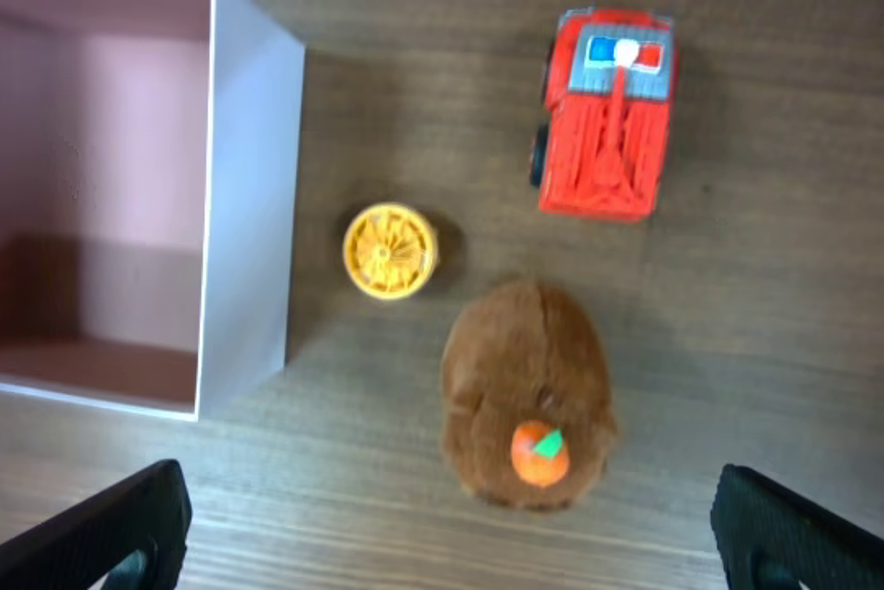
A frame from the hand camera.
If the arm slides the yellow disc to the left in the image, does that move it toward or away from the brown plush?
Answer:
away from
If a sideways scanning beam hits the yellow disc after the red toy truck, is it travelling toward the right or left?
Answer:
left
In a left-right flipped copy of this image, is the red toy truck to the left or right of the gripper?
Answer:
left
